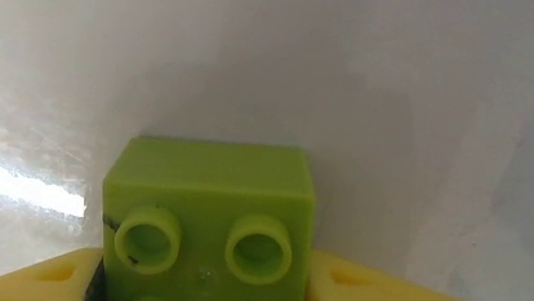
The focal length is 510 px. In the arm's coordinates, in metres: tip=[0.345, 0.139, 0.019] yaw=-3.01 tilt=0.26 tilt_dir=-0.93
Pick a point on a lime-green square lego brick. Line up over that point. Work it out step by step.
Lime-green square lego brick: pixel (210, 222)
Spot straight below the gripper: (202, 273)
Error right in the image ≈ 0.002 m
Error up in the image ≈ 0.018 m
Image right, in the arm's axes = (cos(yaw), sin(yaw)) = (cos(-3.01), sin(-3.01)) = (-0.991, -0.131)
Image up, in the arm's axes = (-sin(yaw), cos(yaw)) = (0.131, -0.991)
Move = error right × image right + error up × image up = 0.002 × (-0.991, -0.131) + 0.018 × (0.131, -0.991) = (0.000, -0.018) m
Goal = tip + move = (0.345, 0.139) + (0.000, -0.018) = (0.345, 0.121) m
Length of the move = √(0.000² + (-0.018)²) = 0.018 m
Lined up already (within 0.02 m)? 0.018 < 0.02, so yes
